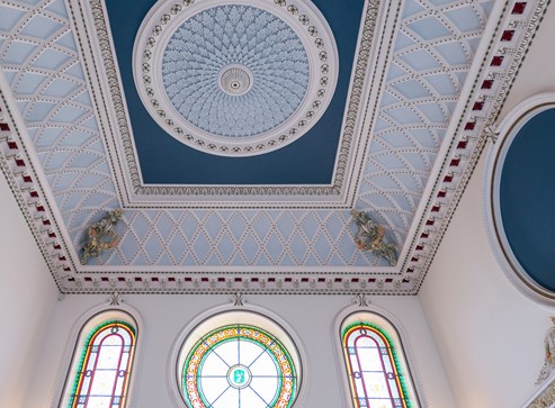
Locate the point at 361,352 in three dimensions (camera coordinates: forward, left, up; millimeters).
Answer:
(11129, -1789, -3187)

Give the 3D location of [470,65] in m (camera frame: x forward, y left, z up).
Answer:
(8.59, -3.16, 2.30)

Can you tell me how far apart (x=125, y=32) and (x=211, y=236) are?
198 inches

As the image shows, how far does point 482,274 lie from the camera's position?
925 centimetres

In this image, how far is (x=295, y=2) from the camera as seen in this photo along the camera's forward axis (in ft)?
28.6

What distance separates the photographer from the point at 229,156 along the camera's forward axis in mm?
11066

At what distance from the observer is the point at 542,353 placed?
7725 millimetres

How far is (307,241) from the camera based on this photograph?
39.1 ft

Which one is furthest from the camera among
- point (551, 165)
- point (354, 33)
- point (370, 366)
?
point (370, 366)

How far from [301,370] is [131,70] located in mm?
6823

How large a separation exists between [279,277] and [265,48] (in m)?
5.14

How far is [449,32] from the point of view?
8471mm

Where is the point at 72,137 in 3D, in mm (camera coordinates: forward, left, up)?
(9631, 4042, 1309)

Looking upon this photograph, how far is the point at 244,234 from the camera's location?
11.9 meters

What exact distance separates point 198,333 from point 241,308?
1.09 meters

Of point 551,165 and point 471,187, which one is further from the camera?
point 471,187

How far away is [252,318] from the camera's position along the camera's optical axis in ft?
37.5

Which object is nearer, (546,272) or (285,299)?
(546,272)

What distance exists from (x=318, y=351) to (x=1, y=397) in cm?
613

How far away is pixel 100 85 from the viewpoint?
30.0 ft

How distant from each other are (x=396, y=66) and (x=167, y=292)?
6.84 meters

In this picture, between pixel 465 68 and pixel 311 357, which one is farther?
pixel 311 357

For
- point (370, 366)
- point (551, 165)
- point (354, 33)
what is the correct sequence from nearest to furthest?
1. point (551, 165)
2. point (354, 33)
3. point (370, 366)
